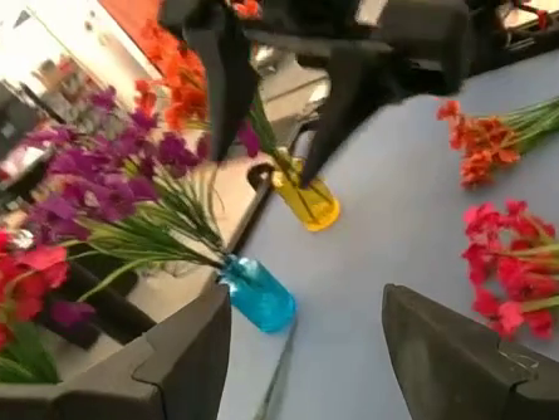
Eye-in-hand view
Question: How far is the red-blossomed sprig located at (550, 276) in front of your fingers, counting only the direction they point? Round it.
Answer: 20 cm.

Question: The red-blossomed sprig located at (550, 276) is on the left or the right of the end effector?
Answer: Right.

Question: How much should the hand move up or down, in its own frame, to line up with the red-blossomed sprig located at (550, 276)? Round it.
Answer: Down 9 cm.

